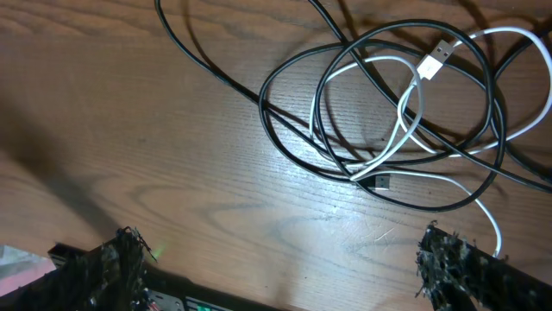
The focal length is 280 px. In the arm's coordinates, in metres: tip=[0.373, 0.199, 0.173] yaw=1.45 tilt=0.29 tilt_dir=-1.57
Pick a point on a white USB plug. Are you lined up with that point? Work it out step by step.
White USB plug: pixel (429, 65)
Where the gripper would land: (332, 106)
Error right in the picture ≈ 0.067 m
Error up in the picture ≈ 0.042 m
Picture right, in the arm's axes = (cos(yaw), sin(yaw)) = (cos(1.45), sin(1.45)) = (0.121, 0.993)
Picture up, in the arm's axes = (-sin(yaw), cos(yaw)) = (-0.993, 0.121)
Move = error right * picture right + error up * picture up = 0.067 * (0.121, 0.993) + 0.042 * (-0.993, 0.121) = (-0.034, 0.072) m
New position = tip + move = (0.373, 0.199) + (-0.034, 0.072) = (0.339, 0.271) m
Distance to move = sqrt((-0.034)^2 + 0.072^2) = 0.080 m
Lined up (within 0.02 m)? 0.080 >= 0.02, so no
